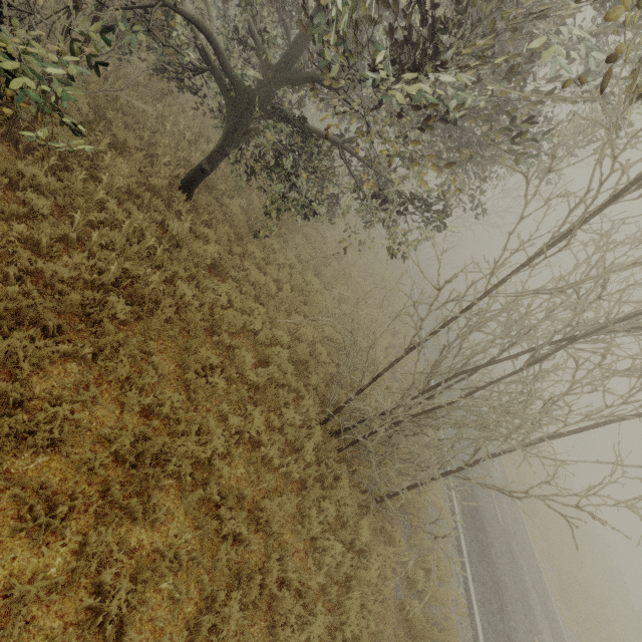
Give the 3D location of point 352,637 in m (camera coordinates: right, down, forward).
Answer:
(0.59, 5.87, 5.95)

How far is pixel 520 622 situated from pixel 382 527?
21.7 feet

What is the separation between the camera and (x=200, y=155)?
35.1 ft

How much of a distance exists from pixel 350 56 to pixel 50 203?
5.67 metres

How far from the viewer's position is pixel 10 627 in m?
3.21

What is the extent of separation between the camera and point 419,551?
29.1 ft

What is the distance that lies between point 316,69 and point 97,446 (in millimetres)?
8327

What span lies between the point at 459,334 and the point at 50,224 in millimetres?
8341

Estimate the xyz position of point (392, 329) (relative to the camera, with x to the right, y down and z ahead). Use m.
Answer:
(3.64, 0.43, 16.28)

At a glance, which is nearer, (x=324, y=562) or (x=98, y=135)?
(x=324, y=562)

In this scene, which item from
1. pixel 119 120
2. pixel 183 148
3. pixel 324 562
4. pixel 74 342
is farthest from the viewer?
pixel 183 148

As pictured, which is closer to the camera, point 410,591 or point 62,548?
point 62,548

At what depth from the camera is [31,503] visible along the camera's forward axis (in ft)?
12.6

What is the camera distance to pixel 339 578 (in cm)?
636

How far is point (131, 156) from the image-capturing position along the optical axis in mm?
8406

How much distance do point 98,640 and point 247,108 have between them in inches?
385

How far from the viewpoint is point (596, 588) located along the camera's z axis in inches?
759

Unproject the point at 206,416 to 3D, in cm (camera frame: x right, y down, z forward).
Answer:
(-229, 191, 640)

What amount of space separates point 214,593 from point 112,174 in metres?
8.55

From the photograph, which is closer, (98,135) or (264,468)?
(264,468)

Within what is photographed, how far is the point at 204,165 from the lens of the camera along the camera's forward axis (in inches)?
328

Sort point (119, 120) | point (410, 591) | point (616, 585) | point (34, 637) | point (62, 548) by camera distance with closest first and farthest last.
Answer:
point (34, 637), point (62, 548), point (410, 591), point (119, 120), point (616, 585)

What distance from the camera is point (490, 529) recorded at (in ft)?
40.4
